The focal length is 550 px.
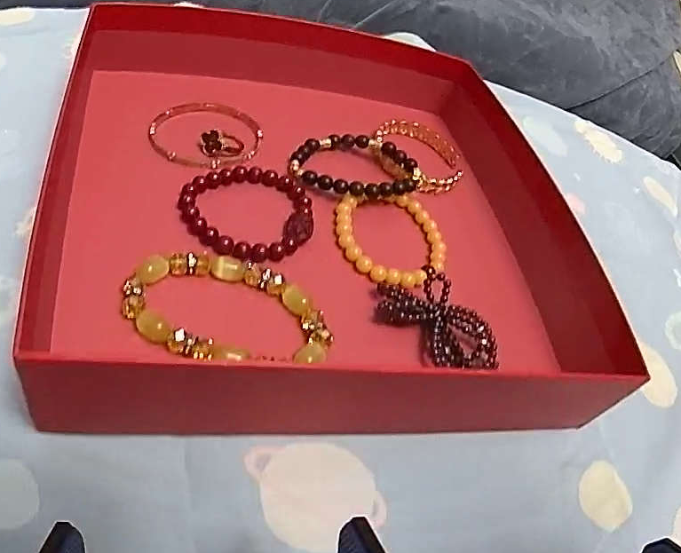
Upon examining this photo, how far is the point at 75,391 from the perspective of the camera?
136 millimetres

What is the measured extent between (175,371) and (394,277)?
0.134 meters

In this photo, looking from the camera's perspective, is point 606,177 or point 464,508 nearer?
point 464,508

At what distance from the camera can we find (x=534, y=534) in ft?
0.647

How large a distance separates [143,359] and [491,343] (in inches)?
6.26

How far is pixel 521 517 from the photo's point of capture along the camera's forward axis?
0.656ft

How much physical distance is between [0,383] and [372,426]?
5.23 inches

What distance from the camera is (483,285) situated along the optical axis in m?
0.277

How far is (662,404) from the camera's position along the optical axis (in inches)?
11.16

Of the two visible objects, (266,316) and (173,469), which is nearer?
(173,469)

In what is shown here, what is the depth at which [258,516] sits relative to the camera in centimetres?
16.4

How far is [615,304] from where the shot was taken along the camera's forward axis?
0.760 feet

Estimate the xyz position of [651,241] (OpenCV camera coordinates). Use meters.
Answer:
(0.263, -0.041, 0.407)

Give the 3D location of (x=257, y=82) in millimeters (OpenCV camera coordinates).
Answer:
(-47, -125, 331)

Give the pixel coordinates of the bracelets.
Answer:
[230, 316]

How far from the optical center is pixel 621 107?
100.8 centimetres

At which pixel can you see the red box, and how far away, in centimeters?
[332,400], 16.8 centimeters

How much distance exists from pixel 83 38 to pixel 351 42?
161 mm

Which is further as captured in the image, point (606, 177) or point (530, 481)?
point (606, 177)
